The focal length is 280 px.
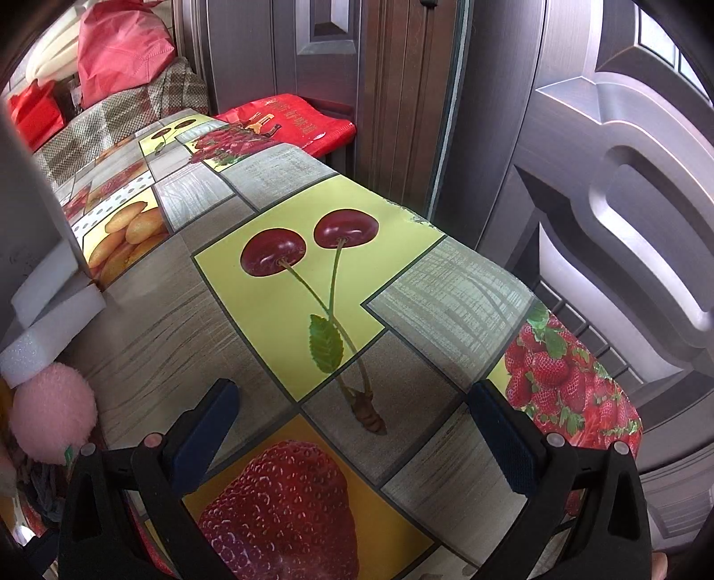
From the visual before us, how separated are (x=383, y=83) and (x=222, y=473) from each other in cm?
36.3

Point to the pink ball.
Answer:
(51, 413)

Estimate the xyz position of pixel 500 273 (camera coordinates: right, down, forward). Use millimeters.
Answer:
(84, -16, 141)

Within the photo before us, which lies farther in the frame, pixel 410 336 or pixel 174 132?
pixel 174 132

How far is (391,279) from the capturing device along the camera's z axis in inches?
5.48

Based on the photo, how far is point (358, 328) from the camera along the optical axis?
0.408 ft

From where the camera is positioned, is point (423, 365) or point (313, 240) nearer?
point (423, 365)

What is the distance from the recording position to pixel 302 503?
8.3 cm

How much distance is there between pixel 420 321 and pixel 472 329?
2.6 centimetres

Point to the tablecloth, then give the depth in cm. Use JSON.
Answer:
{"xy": [286, 286], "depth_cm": 13.9}

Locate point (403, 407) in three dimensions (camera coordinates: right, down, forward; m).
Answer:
(0.020, 0.043, 0.105)

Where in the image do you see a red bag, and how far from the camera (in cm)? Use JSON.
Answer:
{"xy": [290, 121], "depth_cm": 49.8}

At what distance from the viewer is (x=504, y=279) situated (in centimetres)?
13.8

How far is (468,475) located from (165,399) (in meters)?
0.138

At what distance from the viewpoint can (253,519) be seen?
0.076 metres

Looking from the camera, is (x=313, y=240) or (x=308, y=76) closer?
(x=313, y=240)

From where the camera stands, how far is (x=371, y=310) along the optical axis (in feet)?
0.424

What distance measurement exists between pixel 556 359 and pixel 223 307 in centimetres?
17.6

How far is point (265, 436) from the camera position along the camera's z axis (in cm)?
9.8

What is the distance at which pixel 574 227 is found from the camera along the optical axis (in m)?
0.267
